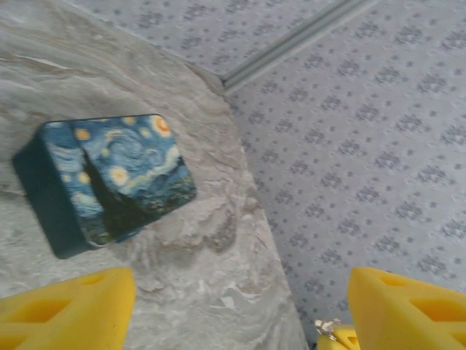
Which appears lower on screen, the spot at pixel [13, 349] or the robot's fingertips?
the spot at pixel [13, 349]
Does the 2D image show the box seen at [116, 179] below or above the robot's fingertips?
above
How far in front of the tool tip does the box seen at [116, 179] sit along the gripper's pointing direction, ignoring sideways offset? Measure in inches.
8.0 in
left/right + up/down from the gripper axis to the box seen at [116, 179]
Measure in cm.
13.1 cm left, 6.3 cm down
